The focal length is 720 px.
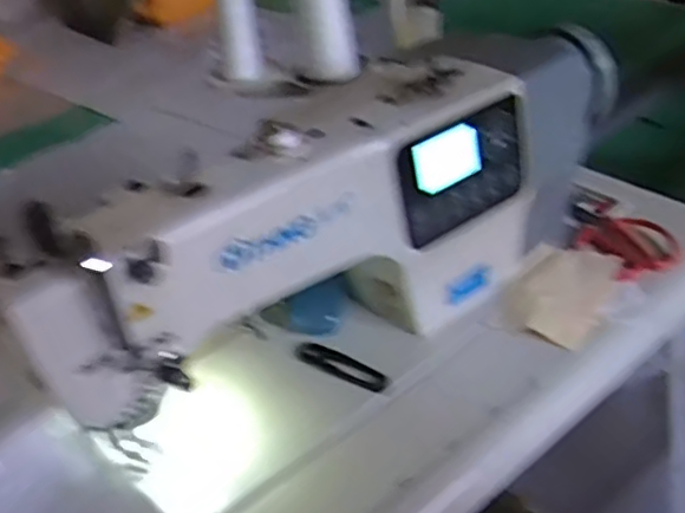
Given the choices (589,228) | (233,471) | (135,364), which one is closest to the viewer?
(135,364)

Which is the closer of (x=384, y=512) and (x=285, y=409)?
(x=384, y=512)

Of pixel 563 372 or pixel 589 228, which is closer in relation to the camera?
pixel 563 372

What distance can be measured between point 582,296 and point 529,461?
199mm

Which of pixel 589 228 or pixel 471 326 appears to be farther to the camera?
pixel 589 228

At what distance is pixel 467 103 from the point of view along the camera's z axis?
627mm

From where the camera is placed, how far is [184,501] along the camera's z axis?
0.605m

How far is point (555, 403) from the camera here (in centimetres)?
64.7

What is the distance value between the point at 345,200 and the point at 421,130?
88mm

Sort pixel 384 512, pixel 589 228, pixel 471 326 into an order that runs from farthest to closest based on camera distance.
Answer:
pixel 589 228
pixel 471 326
pixel 384 512

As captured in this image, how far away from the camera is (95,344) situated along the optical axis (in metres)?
0.493

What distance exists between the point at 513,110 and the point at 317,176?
0.208 meters

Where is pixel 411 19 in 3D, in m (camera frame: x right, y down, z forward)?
(0.097, -0.334, 1.006)

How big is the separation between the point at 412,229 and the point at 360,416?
0.571ft

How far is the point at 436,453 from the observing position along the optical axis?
60.0 centimetres

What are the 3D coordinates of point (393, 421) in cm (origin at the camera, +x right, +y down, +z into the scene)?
(4.5, 14.5, 63.7)

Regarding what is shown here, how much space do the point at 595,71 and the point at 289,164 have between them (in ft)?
1.215

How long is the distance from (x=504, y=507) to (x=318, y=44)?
2.808ft

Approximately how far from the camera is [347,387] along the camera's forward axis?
67.2 cm

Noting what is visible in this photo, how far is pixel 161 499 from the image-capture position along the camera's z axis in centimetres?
60.5

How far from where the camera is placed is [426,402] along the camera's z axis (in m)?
0.640

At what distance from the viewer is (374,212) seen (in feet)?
1.982

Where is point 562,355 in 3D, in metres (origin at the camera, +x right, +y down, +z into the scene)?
(0.206, 0.092, 0.674)
